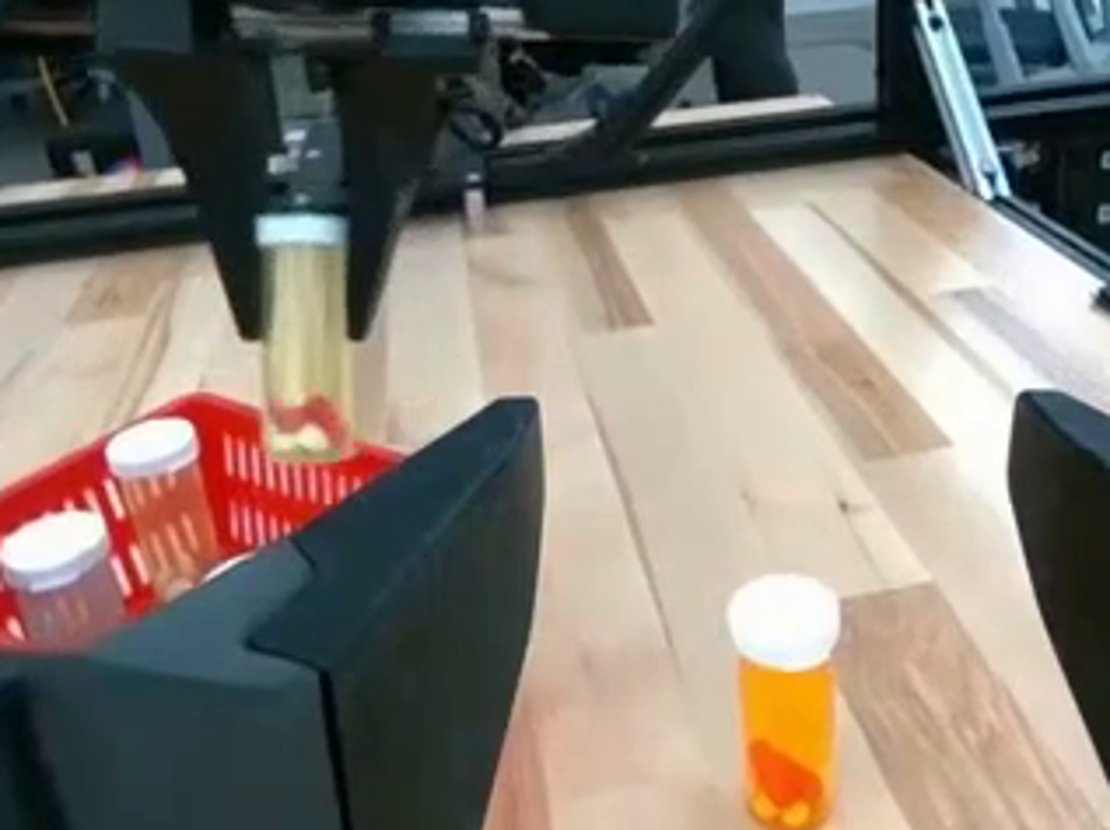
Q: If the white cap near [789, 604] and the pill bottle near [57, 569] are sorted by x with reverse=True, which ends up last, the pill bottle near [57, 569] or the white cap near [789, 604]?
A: the pill bottle
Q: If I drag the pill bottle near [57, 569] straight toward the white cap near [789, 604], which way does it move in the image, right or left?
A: right
